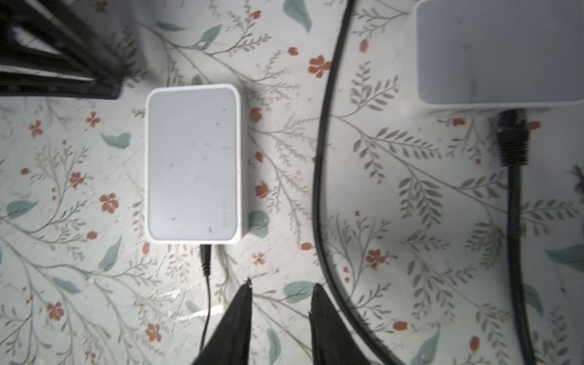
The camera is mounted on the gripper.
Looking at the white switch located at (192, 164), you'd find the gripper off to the right in this shot.
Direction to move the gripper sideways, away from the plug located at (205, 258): right.
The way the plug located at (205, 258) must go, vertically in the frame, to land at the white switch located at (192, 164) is up.
